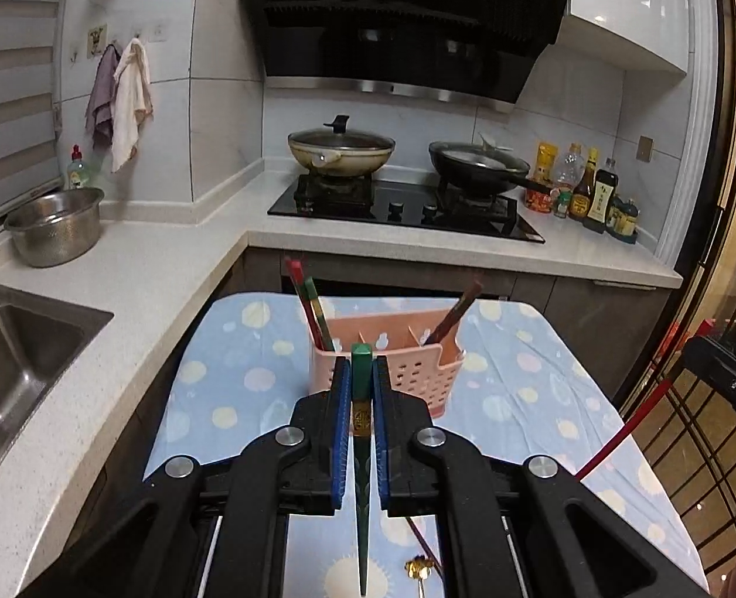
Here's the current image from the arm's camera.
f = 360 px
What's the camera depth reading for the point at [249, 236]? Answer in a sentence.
From the viewpoint of this photo, the point at [249, 236] is 79.9 centimeters away.

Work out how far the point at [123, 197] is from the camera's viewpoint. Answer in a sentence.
Looking through the camera, the point at [123, 197] is about 75.8 centimeters away.

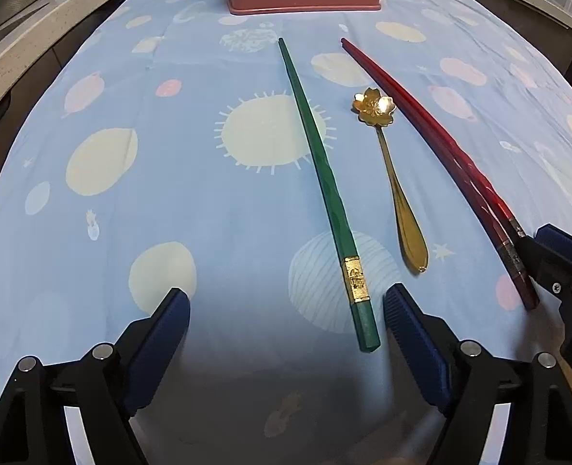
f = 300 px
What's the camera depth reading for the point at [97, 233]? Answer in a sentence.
From the viewpoint of this photo, the point at [97, 233] is 13.1 centimeters away.

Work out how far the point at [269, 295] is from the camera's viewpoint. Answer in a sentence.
Looking through the camera, the point at [269, 295] is about 12.0 centimeters away.

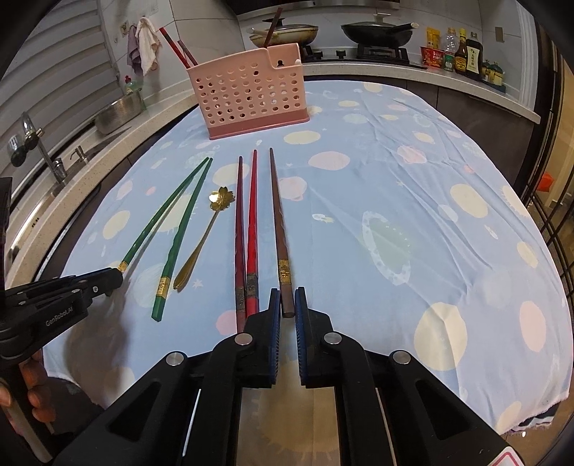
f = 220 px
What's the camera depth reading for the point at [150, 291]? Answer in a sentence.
From the viewpoint of this photo, the point at [150, 291] is 16.6 centimeters away.

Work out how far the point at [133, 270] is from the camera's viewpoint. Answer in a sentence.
Looking through the camera, the point at [133, 270] is about 18.6 centimeters away.

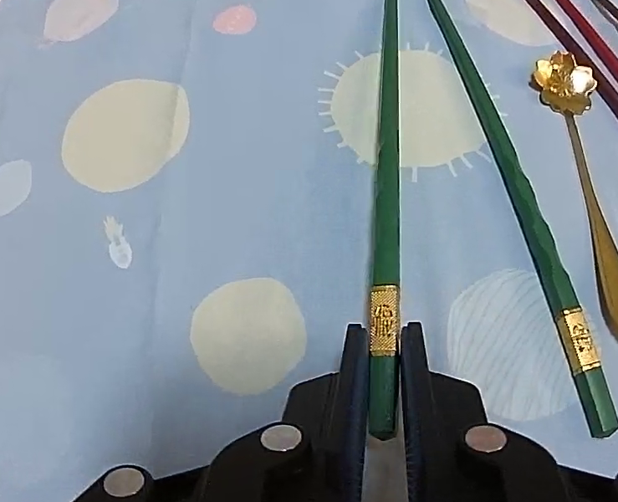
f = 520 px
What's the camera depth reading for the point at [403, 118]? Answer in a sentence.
From the viewpoint of this photo, the point at [403, 118] is 18.0 centimeters away.

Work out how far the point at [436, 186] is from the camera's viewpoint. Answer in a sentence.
Looking through the camera, the point at [436, 186] is about 16.5 centimeters away.

